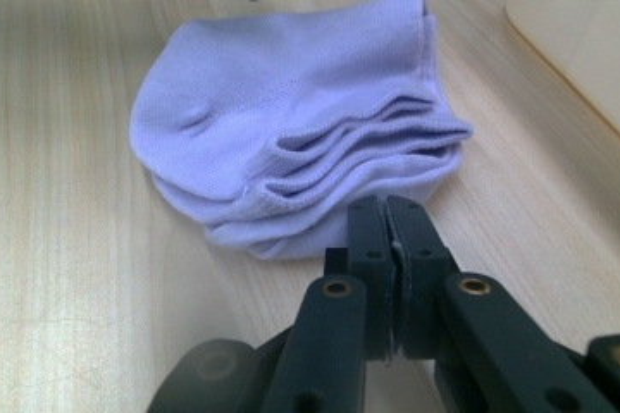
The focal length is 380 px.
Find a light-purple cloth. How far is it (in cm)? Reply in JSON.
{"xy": [359, 138], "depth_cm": 10.1}
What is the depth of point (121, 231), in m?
0.123
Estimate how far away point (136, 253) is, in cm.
11.9
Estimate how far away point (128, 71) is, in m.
0.161
